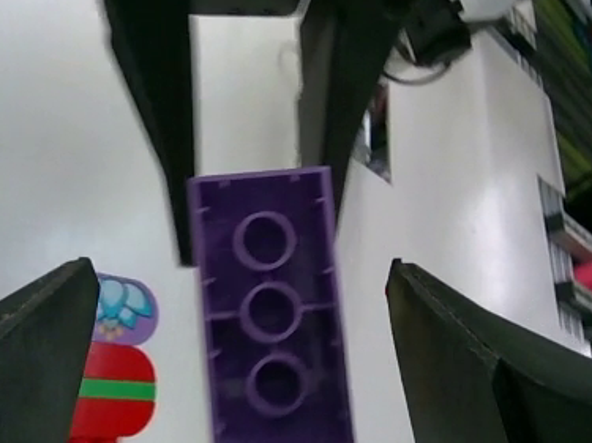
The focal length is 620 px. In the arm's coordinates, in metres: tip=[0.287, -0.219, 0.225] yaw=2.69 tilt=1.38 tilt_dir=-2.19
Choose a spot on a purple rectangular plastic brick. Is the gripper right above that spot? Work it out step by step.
Purple rectangular plastic brick: at (264, 254)
Going straight down, the gripper lands at: (240, 277)
Offset right in the image ≈ 0.000 m
Offset up in the image ≈ 0.004 m
Image right, in the arm's axes = (cos(yaw), sin(yaw)) = (cos(2.69), sin(2.69)) = (-0.900, 0.436)
Image up, in the arm's axes = (-sin(yaw), cos(yaw)) = (-0.436, -0.900)
Move = offset right · image right + offset up · image up = 0.000 · (-0.900, 0.436) + 0.004 · (-0.436, -0.900) = (-0.002, -0.004) m
Goal = tip + move = (0.287, -0.219) + (-0.002, -0.004) = (0.285, -0.223) m
Length of the move = √((-0.002)² + (-0.004)²) = 0.004 m
Lined up (within 0.02 m)? 0.004 < 0.02, so yes
